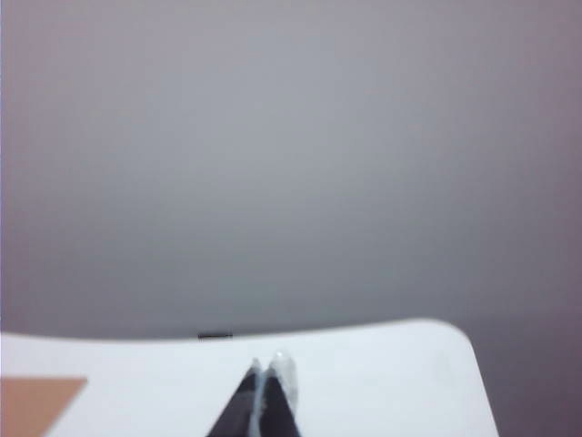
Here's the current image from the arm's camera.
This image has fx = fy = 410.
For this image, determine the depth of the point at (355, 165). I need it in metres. about 0.76 m
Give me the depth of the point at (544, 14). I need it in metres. about 0.62 m
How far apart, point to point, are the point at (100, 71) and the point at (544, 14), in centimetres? about 76 cm
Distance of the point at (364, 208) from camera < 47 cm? no
